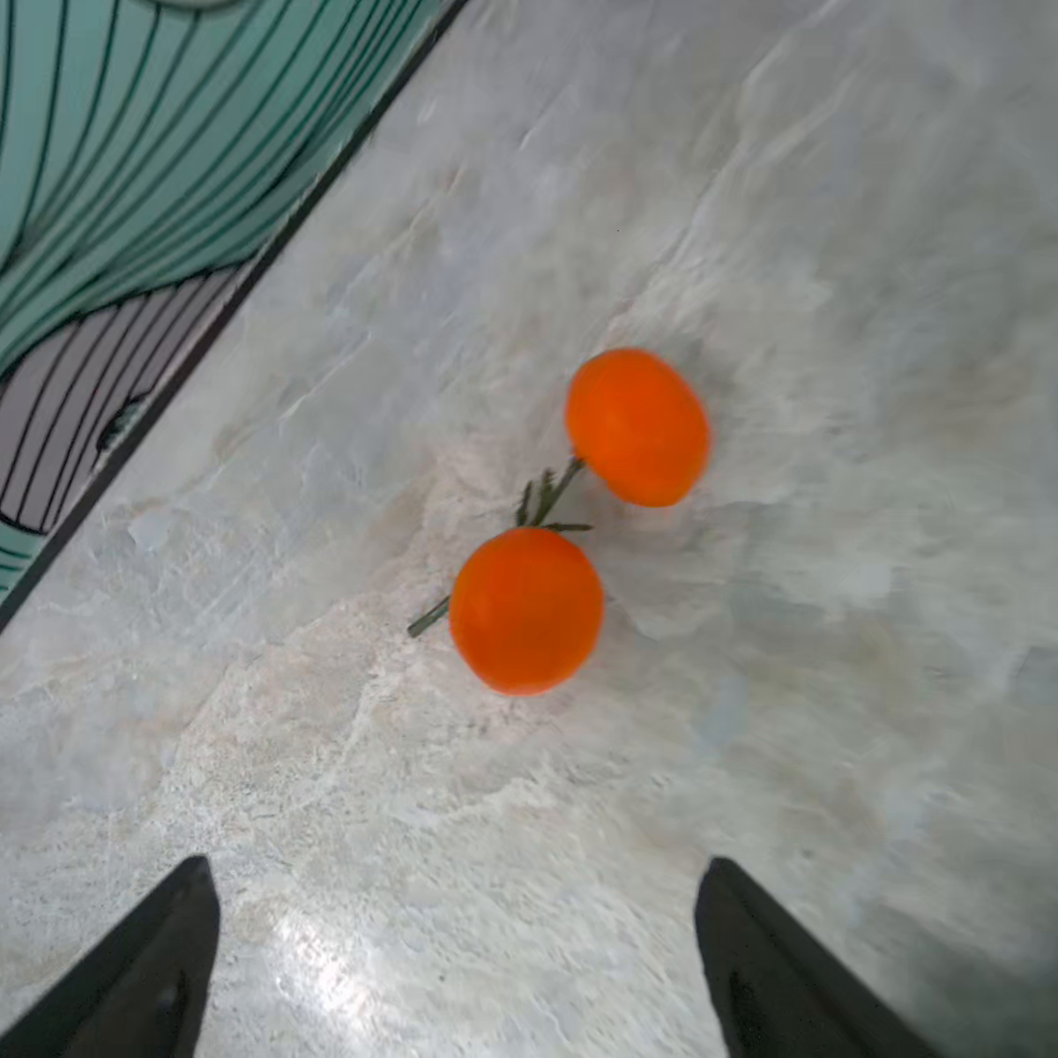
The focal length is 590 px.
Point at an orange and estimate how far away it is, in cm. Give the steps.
Position in the image: (639, 431)
Edges: (582, 366), (694, 483)
Span in pixels = √((694 − 582)² + (483 − 366)²) = 162 px
Real span ≈ 4.5 cm
Distance from the camera = focal length × real span ÷ span in pixels = 590 × 4.5 ÷ 162 = 16.4 cm
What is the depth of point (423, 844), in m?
0.18
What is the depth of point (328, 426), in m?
0.22
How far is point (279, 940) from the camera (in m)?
0.19
